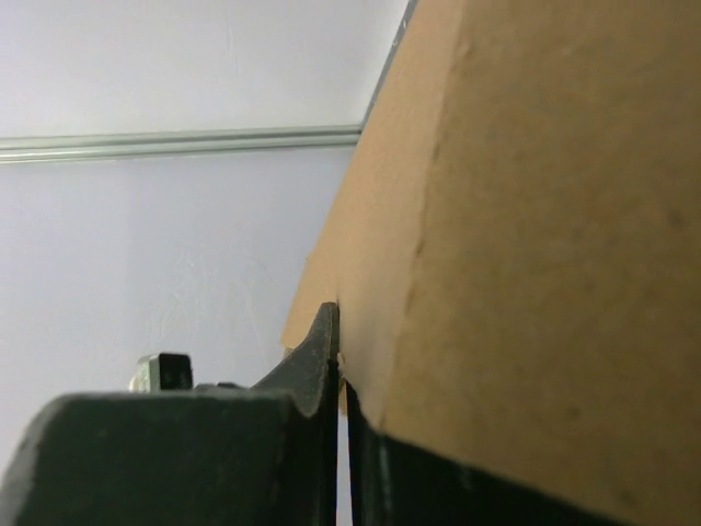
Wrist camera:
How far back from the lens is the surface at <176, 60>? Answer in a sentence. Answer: The photo places the surface at <176, 60> at a depth of 55.5cm.
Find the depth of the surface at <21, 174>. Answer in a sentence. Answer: The camera sees the surface at <21, 174> at a depth of 67.8cm.
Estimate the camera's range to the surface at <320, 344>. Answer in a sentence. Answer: Looking through the camera, the surface at <320, 344> is about 10.7cm away.
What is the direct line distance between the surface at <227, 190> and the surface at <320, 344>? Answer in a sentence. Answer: The segment joining the surface at <227, 190> and the surface at <320, 344> has a length of 66.8cm.
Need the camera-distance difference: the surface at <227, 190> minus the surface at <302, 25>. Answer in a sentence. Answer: How much farther the surface at <227, 190> is than the surface at <302, 25> from the camera: 20.3cm.
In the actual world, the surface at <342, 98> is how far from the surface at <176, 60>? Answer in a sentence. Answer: A straight line from the surface at <342, 98> to the surface at <176, 60> would be 24.8cm long.
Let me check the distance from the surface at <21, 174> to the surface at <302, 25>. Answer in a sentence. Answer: distance from the surface at <21, 174> to the surface at <302, 25> is roughly 51.5cm
